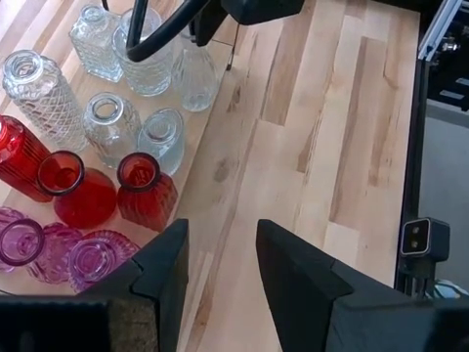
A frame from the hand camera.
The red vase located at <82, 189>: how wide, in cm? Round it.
6
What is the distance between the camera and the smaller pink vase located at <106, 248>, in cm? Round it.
25
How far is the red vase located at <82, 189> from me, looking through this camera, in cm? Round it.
30
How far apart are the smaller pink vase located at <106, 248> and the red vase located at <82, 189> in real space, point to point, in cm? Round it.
8
